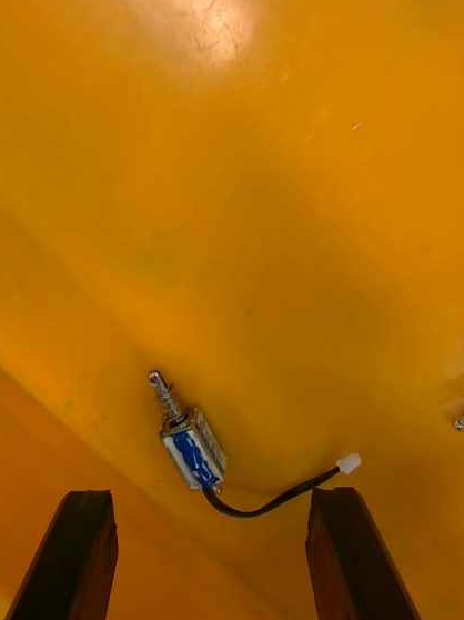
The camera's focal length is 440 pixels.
| farther item, the surface at (265, 348) vs the surface at (393, 506) | the surface at (393, 506) |
| the surface at (432, 363) depth | 0.17 m |
| farther from viewpoint the surface at (290, 598) vs the surface at (191, 108) | the surface at (290, 598) |
| lens-to-surface at (227, 568) distance | 0.21 m |
| the surface at (290, 598) to the surface at (393, 506) dist | 0.07 m |
| estimated depth of the surface at (399, 460) | 0.18 m |
| the surface at (432, 363) / the surface at (265, 348) distance | 0.06 m |
